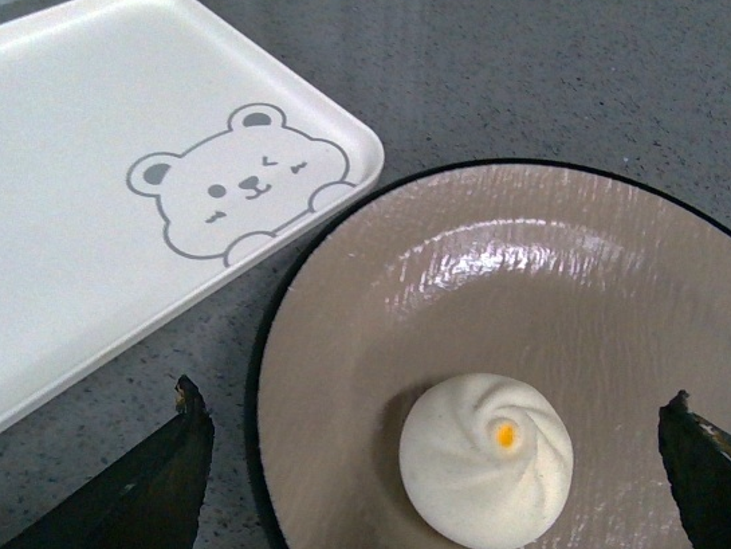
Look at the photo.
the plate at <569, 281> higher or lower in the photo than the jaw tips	Higher.
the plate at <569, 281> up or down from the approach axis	Down.
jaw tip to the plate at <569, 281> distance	6.4 inches.
